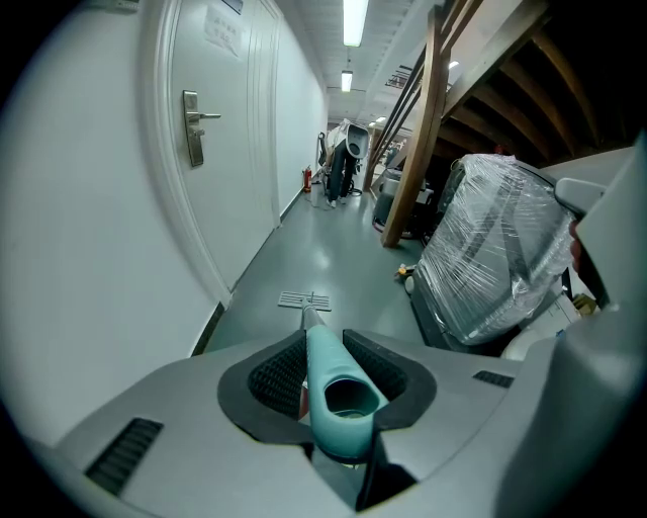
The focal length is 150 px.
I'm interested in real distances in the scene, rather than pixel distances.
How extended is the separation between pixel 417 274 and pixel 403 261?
0.497 m

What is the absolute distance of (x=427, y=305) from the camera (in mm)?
966

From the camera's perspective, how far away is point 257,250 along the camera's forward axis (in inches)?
59.36

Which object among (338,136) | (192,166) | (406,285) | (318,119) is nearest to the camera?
(192,166)

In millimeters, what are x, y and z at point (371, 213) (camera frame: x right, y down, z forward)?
(852, -772, 2583)

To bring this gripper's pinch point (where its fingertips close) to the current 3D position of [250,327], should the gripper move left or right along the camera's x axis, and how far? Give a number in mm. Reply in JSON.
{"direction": "left", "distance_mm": 509}

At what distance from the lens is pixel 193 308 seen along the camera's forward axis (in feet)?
2.329

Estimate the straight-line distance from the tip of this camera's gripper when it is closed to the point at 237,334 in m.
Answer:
1.074

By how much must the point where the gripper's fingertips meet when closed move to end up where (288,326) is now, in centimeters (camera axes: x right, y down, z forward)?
(-24.6, 41.9, 87.2)

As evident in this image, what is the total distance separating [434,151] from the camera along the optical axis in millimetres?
1318

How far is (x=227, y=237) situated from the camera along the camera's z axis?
0.997 meters

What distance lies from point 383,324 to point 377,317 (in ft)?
0.232

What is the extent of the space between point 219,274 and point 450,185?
5.801 feet

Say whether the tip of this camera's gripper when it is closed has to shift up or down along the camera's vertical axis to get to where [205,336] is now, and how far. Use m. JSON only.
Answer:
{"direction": "down", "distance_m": 0.459}

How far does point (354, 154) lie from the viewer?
1845 millimetres

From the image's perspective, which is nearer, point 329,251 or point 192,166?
point 192,166

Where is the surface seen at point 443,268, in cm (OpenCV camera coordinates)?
(79.5, 7.4, 86.1)

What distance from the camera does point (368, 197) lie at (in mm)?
3299

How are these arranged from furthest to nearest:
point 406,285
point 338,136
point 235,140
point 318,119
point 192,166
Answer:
point 318,119 → point 338,136 → point 406,285 → point 235,140 → point 192,166

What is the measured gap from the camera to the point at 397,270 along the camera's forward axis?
150.5 cm

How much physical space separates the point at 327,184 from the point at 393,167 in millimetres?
1214

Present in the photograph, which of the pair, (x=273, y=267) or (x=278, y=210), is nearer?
(x=273, y=267)

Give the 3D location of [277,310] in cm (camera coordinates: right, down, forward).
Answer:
(-33.7, 38.7, 106.5)

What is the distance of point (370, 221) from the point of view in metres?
2.347

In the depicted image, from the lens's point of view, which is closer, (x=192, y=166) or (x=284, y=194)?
(x=192, y=166)

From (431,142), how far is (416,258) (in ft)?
4.151

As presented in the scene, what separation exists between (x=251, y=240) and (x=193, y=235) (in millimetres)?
696
